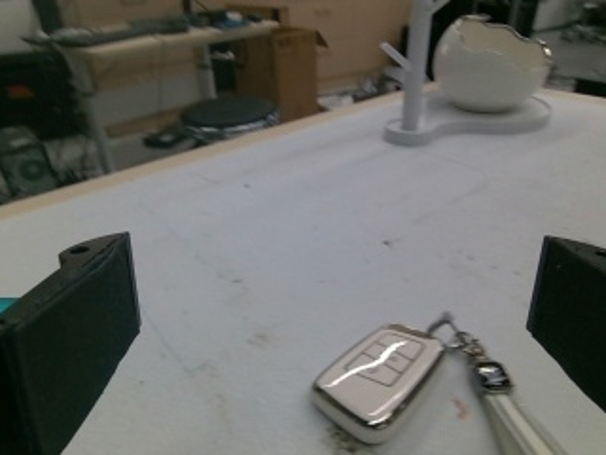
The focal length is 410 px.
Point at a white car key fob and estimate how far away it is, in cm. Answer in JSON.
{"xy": [368, 387], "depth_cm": 18.6}
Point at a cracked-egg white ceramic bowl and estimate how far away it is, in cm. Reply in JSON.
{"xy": [491, 61], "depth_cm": 46.7}
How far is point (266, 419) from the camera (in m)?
0.193
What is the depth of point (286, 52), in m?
2.140
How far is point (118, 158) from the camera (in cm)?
187.3
